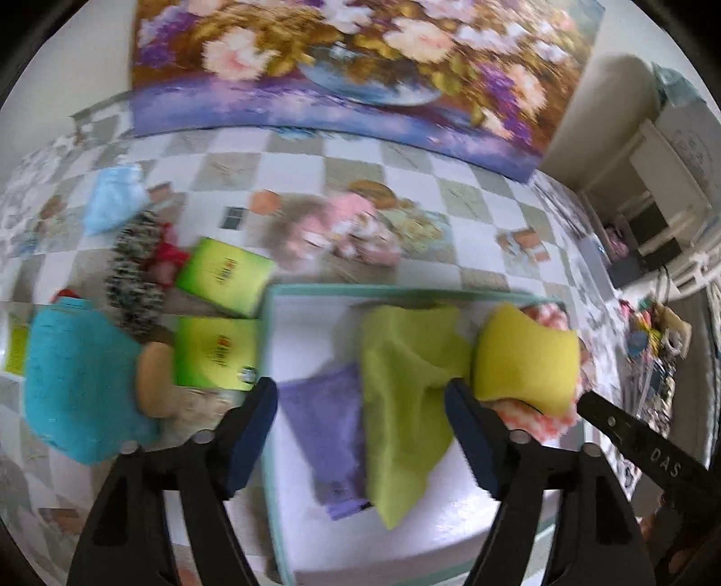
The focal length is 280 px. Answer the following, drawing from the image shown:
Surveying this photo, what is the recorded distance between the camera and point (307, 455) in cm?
16.6

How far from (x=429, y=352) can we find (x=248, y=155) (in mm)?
265

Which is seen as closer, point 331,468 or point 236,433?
point 236,433

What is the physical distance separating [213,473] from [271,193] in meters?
0.239

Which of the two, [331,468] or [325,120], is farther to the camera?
[325,120]

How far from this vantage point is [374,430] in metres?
0.155

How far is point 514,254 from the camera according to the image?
28.7 cm

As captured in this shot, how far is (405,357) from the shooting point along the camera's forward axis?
174mm

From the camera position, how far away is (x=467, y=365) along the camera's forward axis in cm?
20.4

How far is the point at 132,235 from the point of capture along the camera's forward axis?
0.467ft

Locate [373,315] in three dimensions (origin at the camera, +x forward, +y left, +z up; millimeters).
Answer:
(190, -10, -4)

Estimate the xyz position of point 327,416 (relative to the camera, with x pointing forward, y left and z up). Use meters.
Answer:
(0.158, 0.019, -0.064)

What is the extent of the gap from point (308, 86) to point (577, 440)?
49.0 centimetres

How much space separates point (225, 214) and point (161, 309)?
4.00 inches

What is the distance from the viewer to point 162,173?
218 mm

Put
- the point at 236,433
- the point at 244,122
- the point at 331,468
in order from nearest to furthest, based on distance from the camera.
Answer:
the point at 236,433, the point at 331,468, the point at 244,122

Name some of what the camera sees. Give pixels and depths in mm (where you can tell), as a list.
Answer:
- teal towel (76, 378)
- checked tablecloth (473, 235): 278 mm
- purple cloth (325, 428): 155 mm
- lime-green cloth (405, 387): 166 mm
- teal-rimmed box (270, 342)

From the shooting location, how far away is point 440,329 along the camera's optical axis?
193mm
